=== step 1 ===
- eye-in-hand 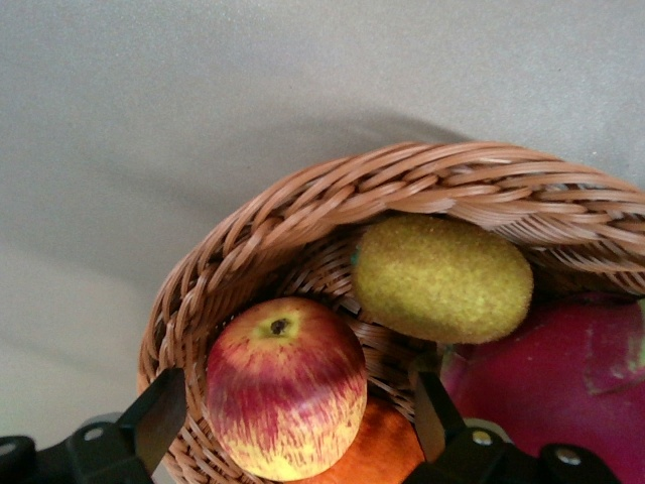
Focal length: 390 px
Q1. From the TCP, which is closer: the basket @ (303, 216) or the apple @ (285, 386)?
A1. apple

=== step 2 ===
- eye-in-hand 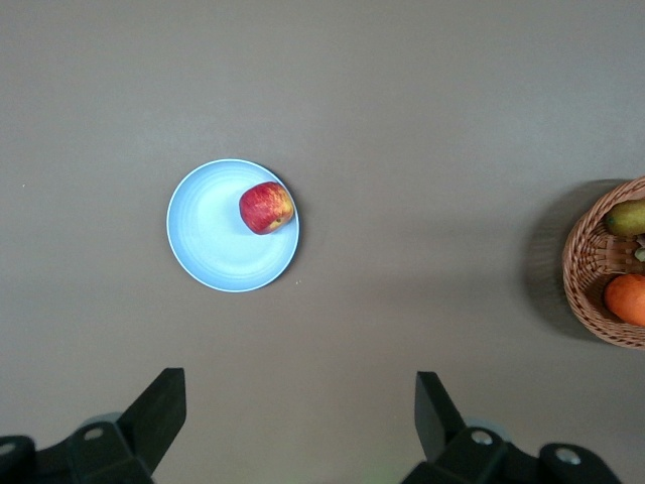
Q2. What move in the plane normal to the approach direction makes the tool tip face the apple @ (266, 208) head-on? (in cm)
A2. left: 6.9; up: 8.0

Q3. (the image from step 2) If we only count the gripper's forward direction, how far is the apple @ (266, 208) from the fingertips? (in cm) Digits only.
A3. 36.8

